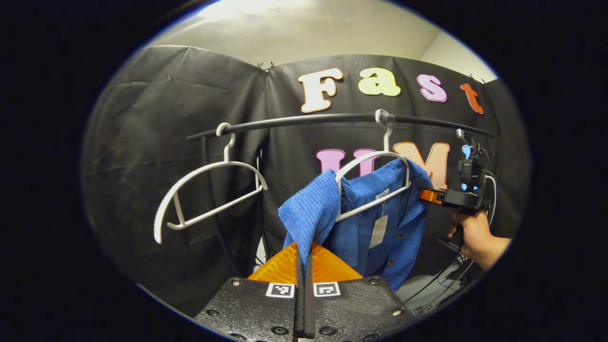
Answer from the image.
Input: hey which is further back, the spot at pixel 276,266 or the spot at pixel 333,120
A) the spot at pixel 276,266 B) the spot at pixel 333,120
Output: B)
Input: hey which is further back, the blue corduroy shirt seen at 380,228 or the spot at pixel 406,134
A) the spot at pixel 406,134 B) the blue corduroy shirt seen at 380,228
Output: A)
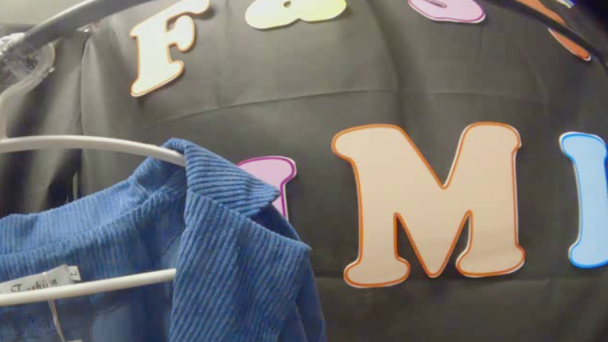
Input: hey which is further back, the shirt seen at 233,294 or the spot at pixel 308,236
A) the shirt seen at 233,294 B) the spot at pixel 308,236
Output: B)
Input: hey which is further back, the spot at pixel 159,265 or the spot at pixel 470,186
A) the spot at pixel 470,186 B) the spot at pixel 159,265
Output: A)
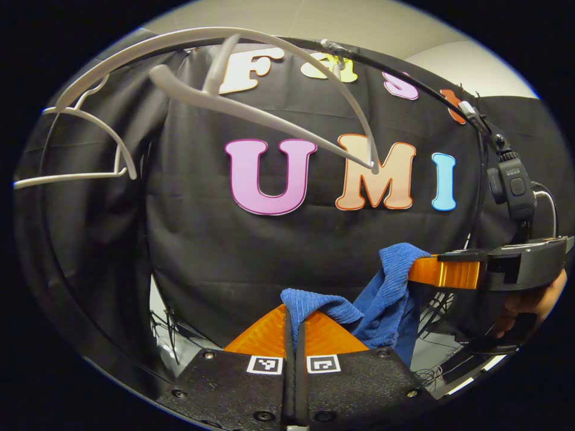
Input: hey which is further back, the spot at pixel 286,328 or the spot at pixel 205,160
A) the spot at pixel 286,328 B) the spot at pixel 205,160
Output: B)
Input: hey which is further back, the spot at pixel 269,195 or the spot at pixel 320,315
A) the spot at pixel 269,195 B) the spot at pixel 320,315
Output: A)
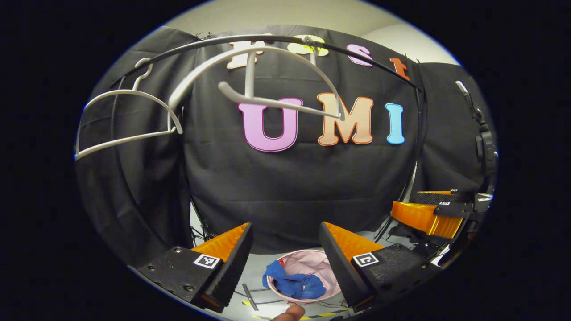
Input: hey which is further back, the spot at pixel 278,146 or the spot at pixel 348,240
A) the spot at pixel 348,240 B) the spot at pixel 278,146
Output: B)
Input: hey which is further back, the spot at pixel 270,217 or the spot at pixel 334,71
A) the spot at pixel 270,217 B) the spot at pixel 334,71
Output: A)
